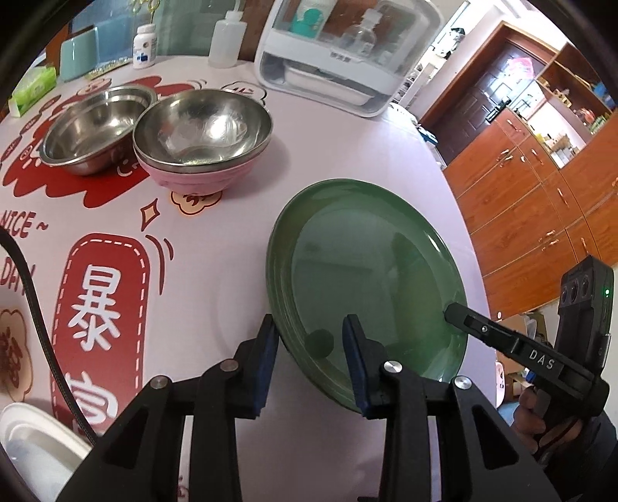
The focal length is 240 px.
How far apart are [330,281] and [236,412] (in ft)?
0.349

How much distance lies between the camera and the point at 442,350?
155mm

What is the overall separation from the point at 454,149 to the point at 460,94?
797 mm

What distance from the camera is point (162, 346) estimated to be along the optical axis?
14.1 centimetres

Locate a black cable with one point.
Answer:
(33, 300)

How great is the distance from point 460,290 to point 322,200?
0.146 meters

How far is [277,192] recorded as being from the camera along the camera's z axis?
23.4cm

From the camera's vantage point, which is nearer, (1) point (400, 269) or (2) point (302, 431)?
(2) point (302, 431)

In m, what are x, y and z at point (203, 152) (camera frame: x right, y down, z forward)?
(-0.095, -0.100, 0.187)

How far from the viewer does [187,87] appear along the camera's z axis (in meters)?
0.271

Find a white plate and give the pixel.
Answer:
[35, 443]

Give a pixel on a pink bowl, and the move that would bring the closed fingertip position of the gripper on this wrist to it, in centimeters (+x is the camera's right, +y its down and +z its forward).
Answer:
(201, 134), offset (-9.9, -15.5, 5.4)

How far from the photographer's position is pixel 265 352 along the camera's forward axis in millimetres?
92

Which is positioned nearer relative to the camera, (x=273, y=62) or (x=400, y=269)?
(x=400, y=269)

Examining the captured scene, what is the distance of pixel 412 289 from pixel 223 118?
0.230m

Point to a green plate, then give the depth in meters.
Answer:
(371, 278), 0.174 meters

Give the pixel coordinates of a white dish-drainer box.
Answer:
[347,50]

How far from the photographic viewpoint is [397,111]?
487 millimetres

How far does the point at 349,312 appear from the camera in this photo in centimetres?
15.4

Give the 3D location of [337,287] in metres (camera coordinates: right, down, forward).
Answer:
(0.020, 0.017, 0.159)

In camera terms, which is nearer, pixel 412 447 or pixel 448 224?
pixel 412 447

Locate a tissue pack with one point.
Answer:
(35, 89)

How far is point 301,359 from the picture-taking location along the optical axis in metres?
0.119
